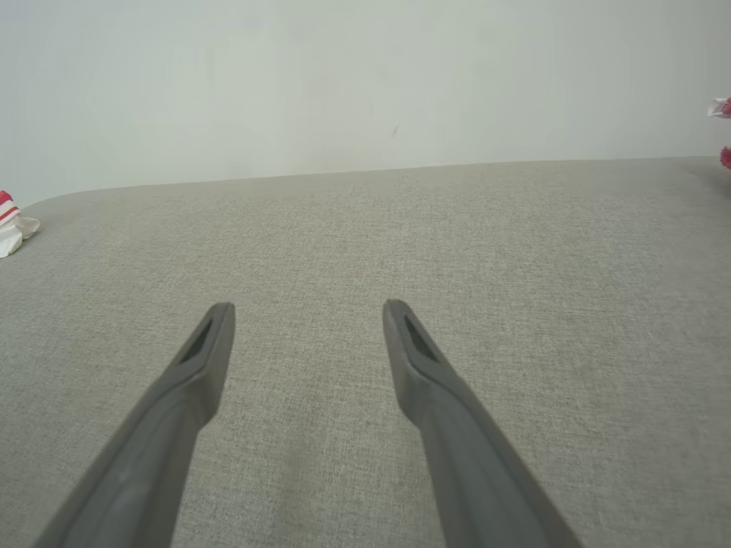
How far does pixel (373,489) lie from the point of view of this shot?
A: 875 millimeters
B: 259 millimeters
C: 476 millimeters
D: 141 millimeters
D
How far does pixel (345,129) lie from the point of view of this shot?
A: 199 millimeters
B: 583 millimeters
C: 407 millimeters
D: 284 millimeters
B
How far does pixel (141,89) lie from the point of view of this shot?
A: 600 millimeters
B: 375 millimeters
A
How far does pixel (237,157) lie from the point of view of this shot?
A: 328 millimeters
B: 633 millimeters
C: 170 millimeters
B
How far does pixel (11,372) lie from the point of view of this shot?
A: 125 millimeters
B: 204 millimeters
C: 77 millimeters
B
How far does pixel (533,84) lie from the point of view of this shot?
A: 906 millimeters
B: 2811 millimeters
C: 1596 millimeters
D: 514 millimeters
D
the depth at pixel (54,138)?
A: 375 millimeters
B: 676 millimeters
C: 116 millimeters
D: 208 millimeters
B
